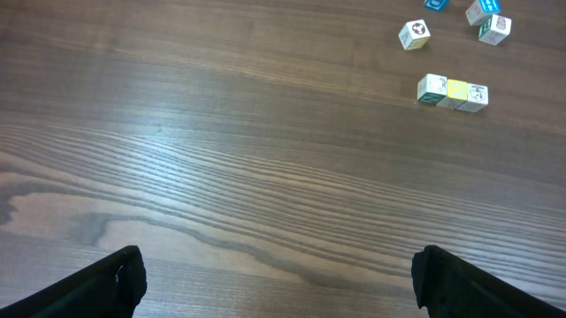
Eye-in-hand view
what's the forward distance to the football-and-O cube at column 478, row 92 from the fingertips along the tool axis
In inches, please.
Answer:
approx. 13.4 in
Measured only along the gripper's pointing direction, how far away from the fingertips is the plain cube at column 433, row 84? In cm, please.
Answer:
approx. 34.5 cm
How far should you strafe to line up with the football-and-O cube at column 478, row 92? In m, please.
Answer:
0.281 m right
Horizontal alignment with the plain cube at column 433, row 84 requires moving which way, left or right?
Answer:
right
